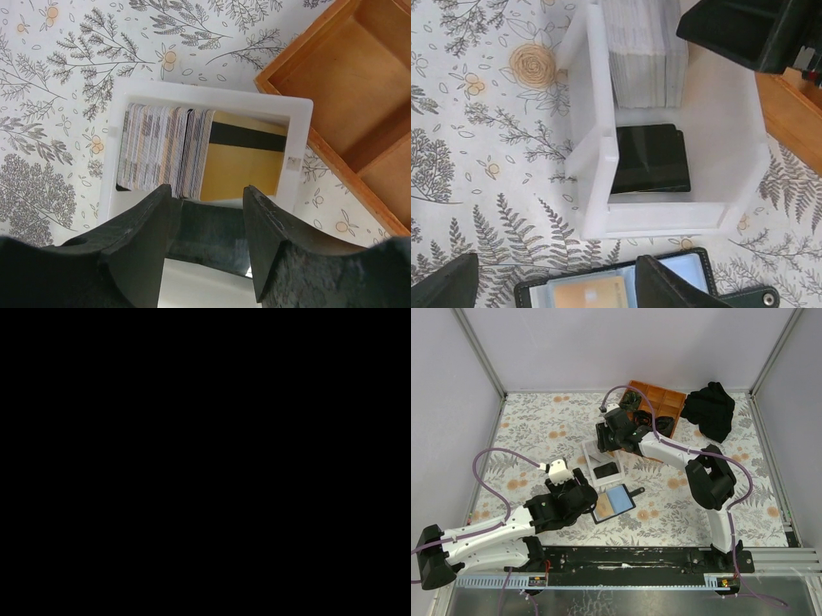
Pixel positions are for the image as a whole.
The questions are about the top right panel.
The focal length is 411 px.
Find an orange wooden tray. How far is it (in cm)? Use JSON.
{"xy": [815, 142], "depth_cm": 35.6}
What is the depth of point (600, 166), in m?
0.239
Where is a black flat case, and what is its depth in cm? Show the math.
Pixel: (649, 157)
Edge pixels: (649, 125), (651, 191)
Size in the image = √((651 − 649)² + (191 − 125)²) = 66 px
Real size ≈ 5.5 cm
Depth = focal length × real size ÷ size in the image = 411 × 5.5 ÷ 66 = 34.2 cm
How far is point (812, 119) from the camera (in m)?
0.338
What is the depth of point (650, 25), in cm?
26.4
